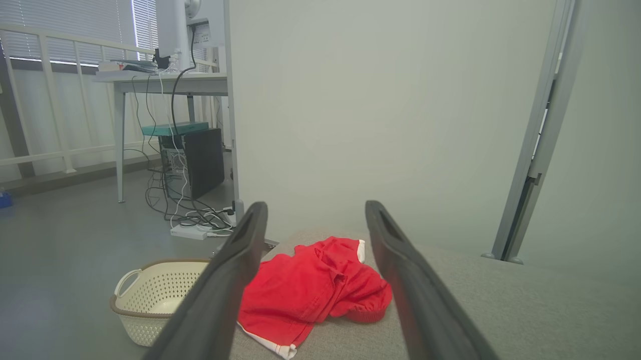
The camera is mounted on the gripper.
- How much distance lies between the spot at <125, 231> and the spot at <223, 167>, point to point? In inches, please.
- 34.3 inches
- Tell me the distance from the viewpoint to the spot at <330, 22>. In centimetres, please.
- 73.2 centimetres
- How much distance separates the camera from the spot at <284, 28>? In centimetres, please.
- 78.6 centimetres
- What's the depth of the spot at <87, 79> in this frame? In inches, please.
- 71.3 inches
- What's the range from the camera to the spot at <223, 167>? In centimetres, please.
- 198.7 centimetres
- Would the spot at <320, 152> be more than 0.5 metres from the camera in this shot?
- yes
